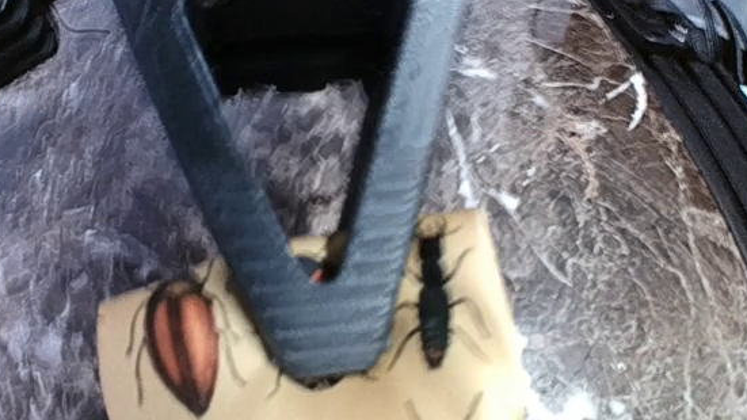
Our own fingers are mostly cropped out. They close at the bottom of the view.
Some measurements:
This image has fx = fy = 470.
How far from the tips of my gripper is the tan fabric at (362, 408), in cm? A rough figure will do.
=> Approx. 4 cm.
